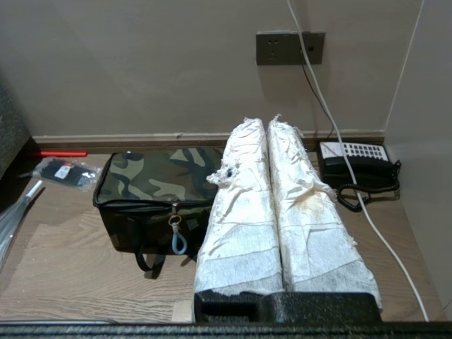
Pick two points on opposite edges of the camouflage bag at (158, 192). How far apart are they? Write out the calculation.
Real size ≈ 28.4 cm
Opposite edges: (156, 150), (162, 260)
Size in pixels = sqrt((162 - 156)^2 + (260 - 150)^2) = 110 px
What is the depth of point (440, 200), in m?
0.739
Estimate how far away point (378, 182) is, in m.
0.962
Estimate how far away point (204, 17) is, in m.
0.838
